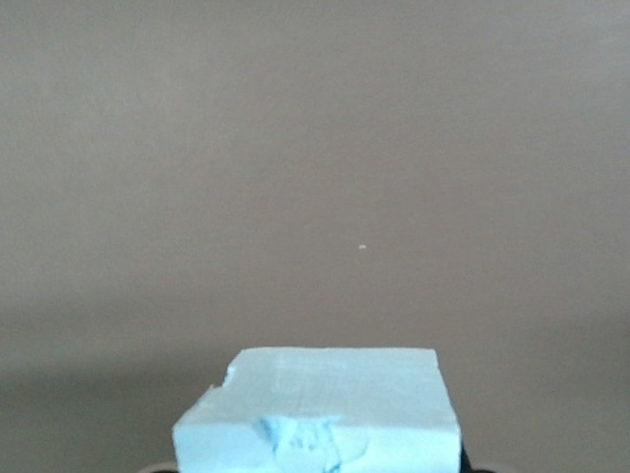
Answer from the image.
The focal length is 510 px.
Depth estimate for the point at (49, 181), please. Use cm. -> 50.8 cm.
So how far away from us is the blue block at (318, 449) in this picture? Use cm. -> 11.5 cm.
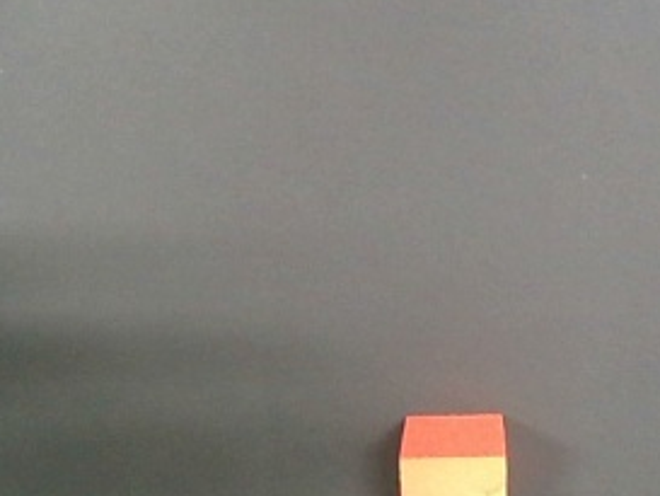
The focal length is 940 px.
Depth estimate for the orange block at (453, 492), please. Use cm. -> 52.8 cm.
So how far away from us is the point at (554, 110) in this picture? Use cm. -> 53.0 cm.
